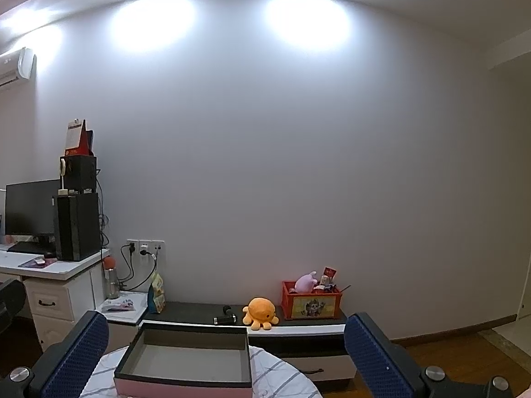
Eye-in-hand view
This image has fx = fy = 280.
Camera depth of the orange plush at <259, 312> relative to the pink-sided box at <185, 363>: farther.
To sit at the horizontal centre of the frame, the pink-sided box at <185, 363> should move right.
